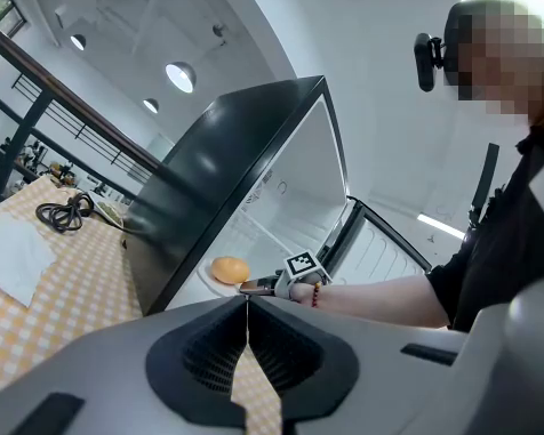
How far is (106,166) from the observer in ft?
9.992

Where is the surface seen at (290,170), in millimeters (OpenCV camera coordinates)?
(63, -151, 548)

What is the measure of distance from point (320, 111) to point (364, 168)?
3.564 meters

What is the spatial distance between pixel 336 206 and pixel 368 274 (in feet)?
0.820

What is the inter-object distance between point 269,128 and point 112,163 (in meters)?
5.078

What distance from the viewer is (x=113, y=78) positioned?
83.27 inches

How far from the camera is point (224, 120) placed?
0.327 metres

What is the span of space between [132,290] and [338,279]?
20.95 inches

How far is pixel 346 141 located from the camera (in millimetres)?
2313

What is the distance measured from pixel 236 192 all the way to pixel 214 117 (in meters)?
0.287

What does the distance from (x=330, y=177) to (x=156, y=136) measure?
15.740 feet

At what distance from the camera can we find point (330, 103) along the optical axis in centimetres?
28.7

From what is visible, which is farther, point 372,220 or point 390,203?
point 390,203

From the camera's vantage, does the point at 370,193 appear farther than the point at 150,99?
Yes

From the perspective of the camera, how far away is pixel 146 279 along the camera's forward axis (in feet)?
0.689

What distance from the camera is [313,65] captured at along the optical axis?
1.277m

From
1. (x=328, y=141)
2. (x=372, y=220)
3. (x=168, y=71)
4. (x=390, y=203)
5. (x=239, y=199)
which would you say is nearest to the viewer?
(x=239, y=199)

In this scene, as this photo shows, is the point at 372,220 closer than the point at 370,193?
Yes

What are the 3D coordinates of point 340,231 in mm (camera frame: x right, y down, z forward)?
(215, 44, 538)

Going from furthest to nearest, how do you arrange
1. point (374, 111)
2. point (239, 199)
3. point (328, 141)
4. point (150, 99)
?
point (150, 99) > point (374, 111) > point (328, 141) > point (239, 199)

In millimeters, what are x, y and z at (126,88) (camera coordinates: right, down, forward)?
(-3160, -2928, 2420)

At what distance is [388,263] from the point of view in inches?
21.46

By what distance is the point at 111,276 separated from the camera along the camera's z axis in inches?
8.25
